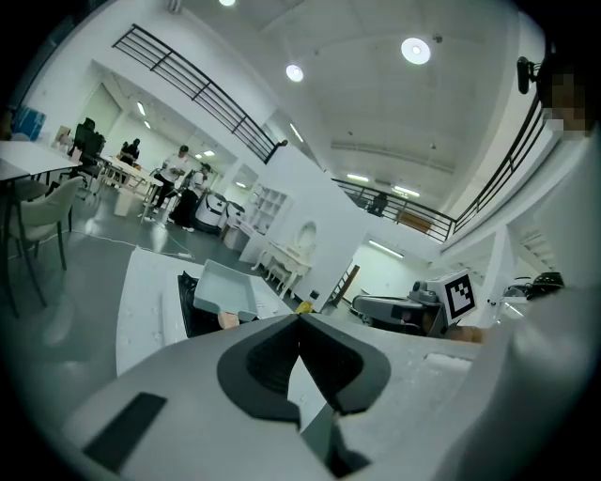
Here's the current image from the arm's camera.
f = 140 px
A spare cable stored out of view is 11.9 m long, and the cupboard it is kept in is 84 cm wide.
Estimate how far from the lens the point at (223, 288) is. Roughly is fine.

0.4 m

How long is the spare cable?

11.9 m

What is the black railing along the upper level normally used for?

It is used to stop people from falling off the edge.

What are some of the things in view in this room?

Chairs, tables, people, railings, ceiling lights and a gripper

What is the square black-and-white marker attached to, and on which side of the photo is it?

The marker is on a grey device on the right side of the photo.

